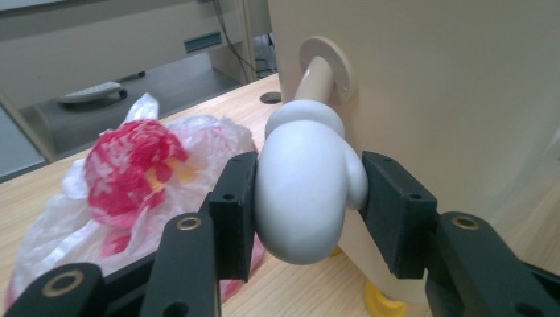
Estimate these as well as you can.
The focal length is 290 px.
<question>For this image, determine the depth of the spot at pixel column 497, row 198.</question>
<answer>Roughly 12.3 centimeters from the viewpoint.</answer>
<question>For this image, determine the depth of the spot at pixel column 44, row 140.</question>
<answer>Roughly 130.3 centimeters from the viewpoint.</answer>
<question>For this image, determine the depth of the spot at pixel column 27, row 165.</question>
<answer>Roughly 124.5 centimeters from the viewpoint.</answer>
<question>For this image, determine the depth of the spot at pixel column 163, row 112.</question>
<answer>Roughly 166.2 centimeters from the viewpoint.</answer>
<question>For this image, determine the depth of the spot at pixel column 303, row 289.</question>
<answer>Roughly 26.1 centimeters from the viewpoint.</answer>
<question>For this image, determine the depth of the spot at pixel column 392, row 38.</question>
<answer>Roughly 12.9 centimeters from the viewpoint.</answer>
